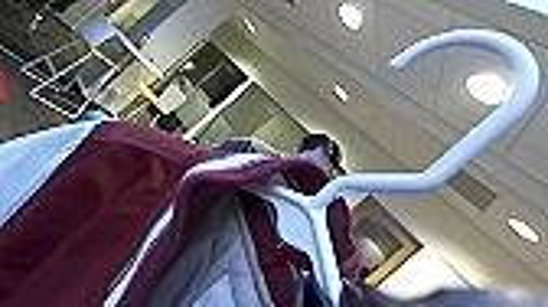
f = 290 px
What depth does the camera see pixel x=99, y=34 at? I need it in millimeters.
3044
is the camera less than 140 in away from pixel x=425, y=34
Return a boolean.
true
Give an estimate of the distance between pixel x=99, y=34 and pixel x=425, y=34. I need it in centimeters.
308.3
